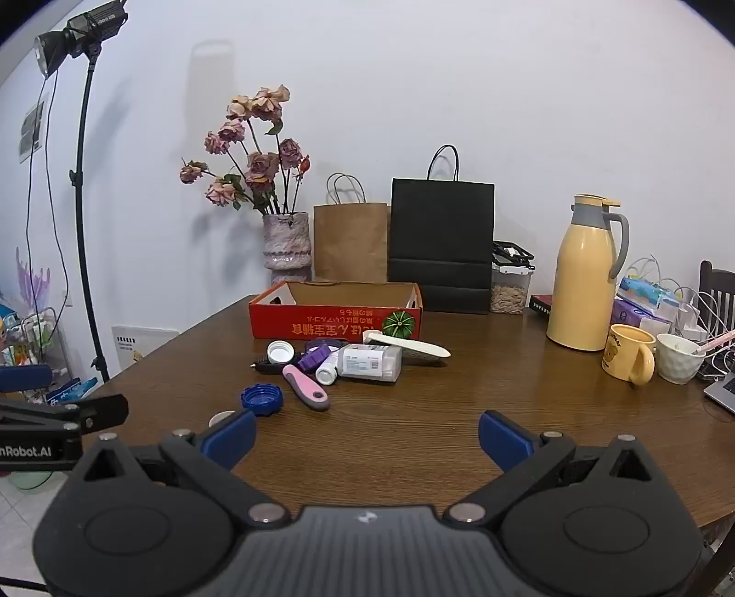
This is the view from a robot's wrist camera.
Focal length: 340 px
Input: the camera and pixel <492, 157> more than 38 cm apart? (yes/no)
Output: Yes
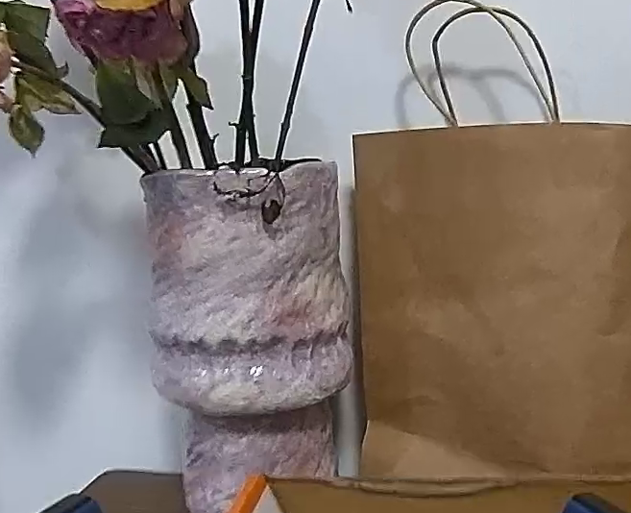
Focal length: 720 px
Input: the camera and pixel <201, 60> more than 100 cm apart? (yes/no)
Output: No
